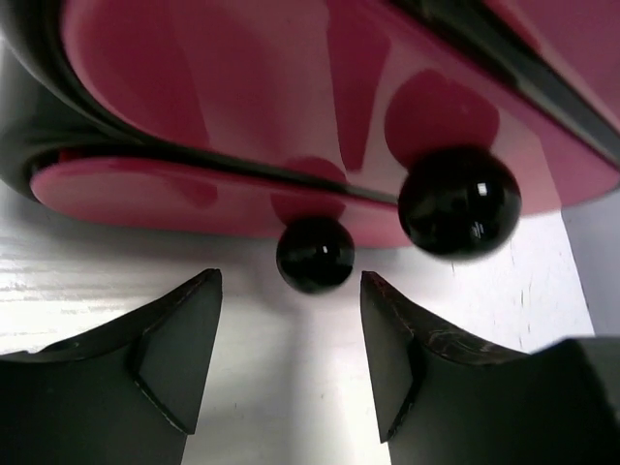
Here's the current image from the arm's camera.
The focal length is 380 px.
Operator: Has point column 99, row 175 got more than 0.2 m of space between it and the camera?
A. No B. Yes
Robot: A
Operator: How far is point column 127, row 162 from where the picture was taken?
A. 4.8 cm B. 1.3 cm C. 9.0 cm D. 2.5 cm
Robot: C
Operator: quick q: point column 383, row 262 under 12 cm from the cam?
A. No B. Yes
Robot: A
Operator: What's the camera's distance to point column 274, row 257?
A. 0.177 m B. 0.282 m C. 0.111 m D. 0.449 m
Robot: A
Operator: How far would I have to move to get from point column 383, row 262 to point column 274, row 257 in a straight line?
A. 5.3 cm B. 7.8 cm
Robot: B
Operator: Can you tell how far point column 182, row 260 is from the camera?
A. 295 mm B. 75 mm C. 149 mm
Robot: C
